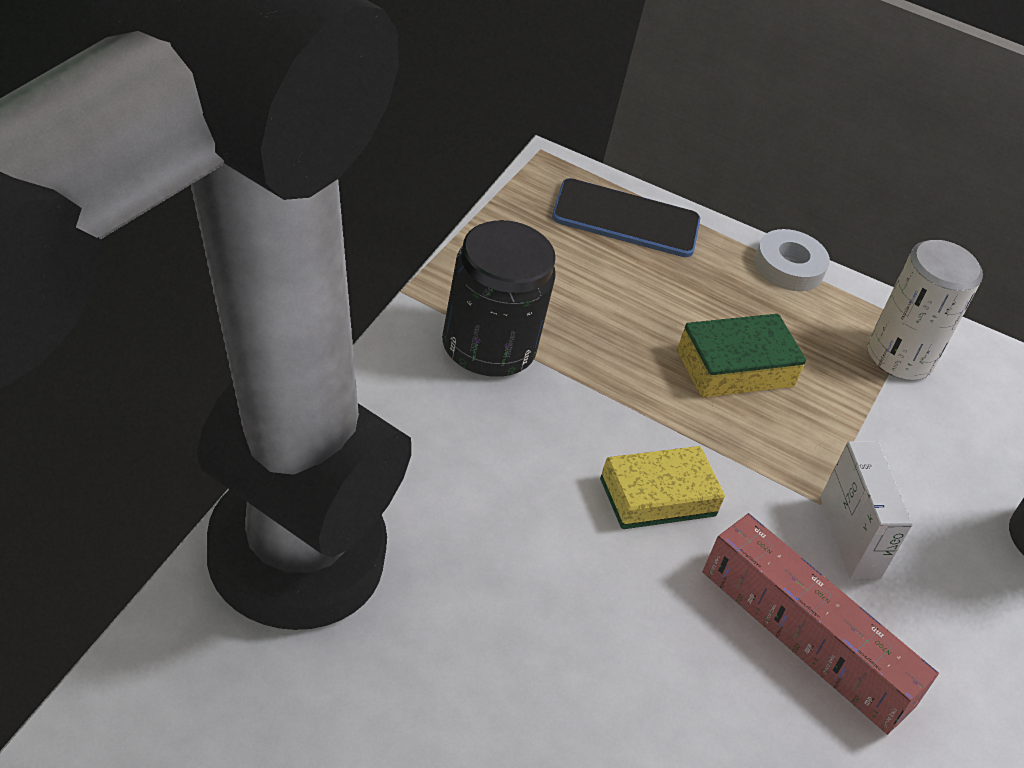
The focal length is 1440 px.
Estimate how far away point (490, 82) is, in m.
2.654
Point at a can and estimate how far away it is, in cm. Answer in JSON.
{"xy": [924, 309], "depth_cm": 127.7}
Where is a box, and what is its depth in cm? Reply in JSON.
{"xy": [865, 510], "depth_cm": 113.5}
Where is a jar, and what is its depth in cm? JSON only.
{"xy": [499, 298], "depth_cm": 118.2}
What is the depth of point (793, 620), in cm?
108.6
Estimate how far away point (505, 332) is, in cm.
120.9
